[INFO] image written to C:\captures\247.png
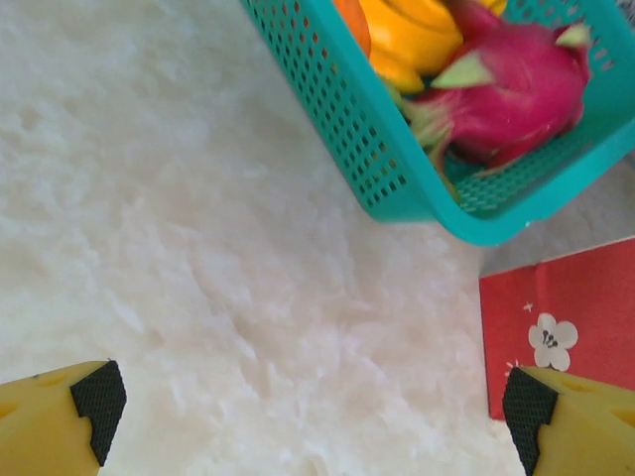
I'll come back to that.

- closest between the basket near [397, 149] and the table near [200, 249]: The basket.
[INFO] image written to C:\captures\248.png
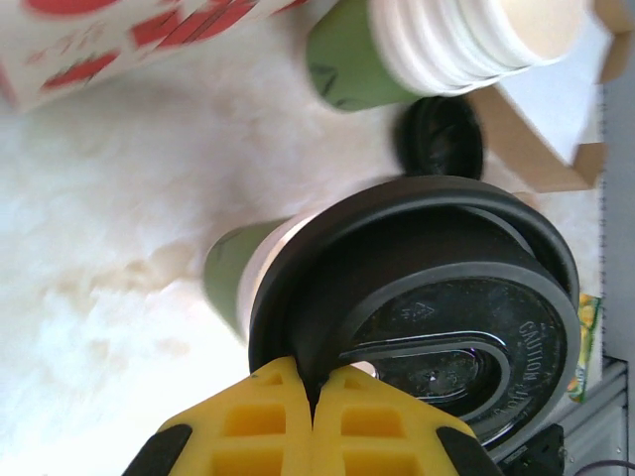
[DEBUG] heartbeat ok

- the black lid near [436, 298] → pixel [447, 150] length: 286 millimetres.
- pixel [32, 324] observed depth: 205 millimetres.
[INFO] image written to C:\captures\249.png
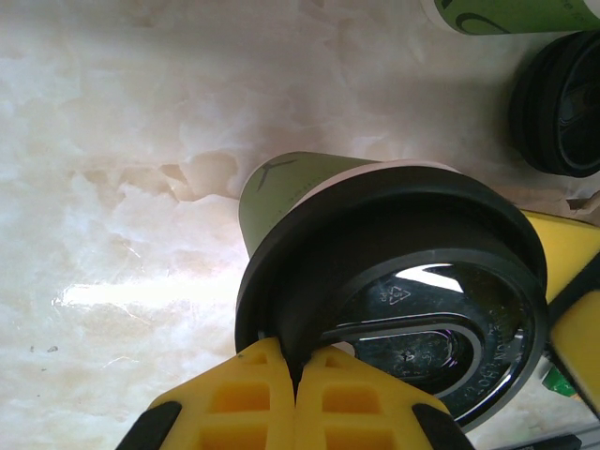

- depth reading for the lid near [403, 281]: 82 millimetres.
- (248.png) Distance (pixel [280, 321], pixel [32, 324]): 181 millimetres.
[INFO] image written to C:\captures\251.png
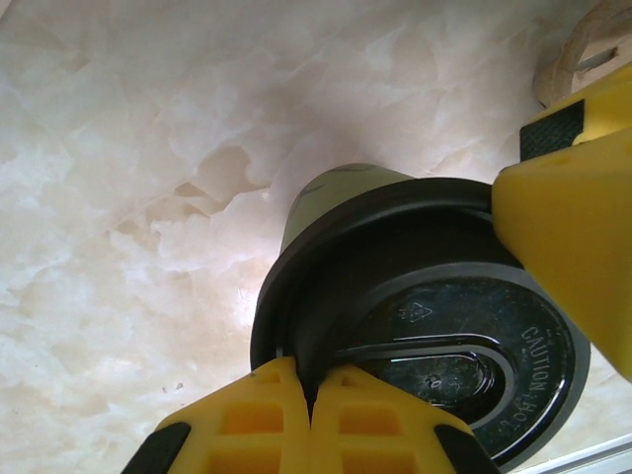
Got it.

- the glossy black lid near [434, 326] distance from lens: 87 millimetres.
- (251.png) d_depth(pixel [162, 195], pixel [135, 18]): 28 millimetres.
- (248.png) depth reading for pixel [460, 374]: 101 millimetres.
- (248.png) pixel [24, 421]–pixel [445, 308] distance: 232 millimetres.
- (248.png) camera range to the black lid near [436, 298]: 85 millimetres.
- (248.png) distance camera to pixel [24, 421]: 205 millimetres.
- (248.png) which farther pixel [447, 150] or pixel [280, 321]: Pixel [447, 150].
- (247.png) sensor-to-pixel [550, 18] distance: 321 millimetres.
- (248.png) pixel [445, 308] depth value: 87 millimetres.
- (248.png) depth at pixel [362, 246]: 85 millimetres.
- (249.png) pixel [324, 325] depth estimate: 78 millimetres.
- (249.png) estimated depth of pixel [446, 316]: 87 millimetres.
